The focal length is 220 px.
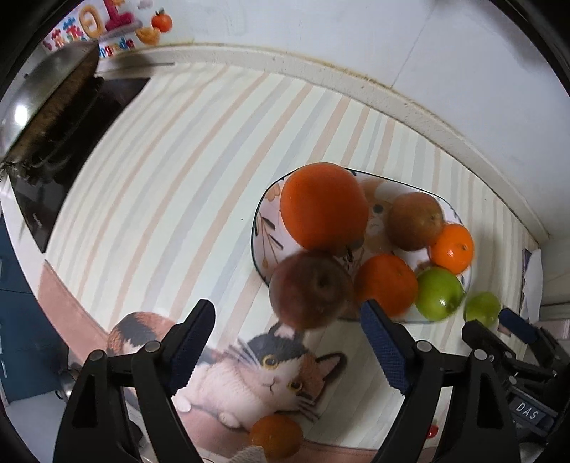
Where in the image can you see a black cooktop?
(71, 149)

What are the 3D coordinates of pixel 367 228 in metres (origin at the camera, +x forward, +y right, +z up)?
(0.232, 0.090, 0.015)

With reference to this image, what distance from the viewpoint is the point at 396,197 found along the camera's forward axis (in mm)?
232

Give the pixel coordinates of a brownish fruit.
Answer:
(310, 289)

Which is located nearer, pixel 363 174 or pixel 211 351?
pixel 211 351

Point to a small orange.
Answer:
(275, 436)

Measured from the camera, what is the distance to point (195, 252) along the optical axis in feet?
0.732

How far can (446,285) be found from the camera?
169mm

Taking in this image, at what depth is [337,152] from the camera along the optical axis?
260 millimetres

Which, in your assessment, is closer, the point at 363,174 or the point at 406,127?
the point at 363,174

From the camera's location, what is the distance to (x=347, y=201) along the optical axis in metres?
0.160

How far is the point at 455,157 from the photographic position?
28.0 centimetres

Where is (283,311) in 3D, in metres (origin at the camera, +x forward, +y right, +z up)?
(0.152, -0.003, -0.050)

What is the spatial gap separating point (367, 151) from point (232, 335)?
28.2cm

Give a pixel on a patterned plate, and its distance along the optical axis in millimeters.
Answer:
[262, 220], 209 millimeters

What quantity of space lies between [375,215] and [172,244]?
23.4cm

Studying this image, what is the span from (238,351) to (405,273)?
7.10 inches

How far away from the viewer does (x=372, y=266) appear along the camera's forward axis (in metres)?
0.180

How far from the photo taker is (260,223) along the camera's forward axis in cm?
20.7

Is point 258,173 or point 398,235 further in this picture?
point 258,173

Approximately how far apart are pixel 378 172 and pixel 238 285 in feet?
0.727

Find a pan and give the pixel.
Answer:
[40, 102]
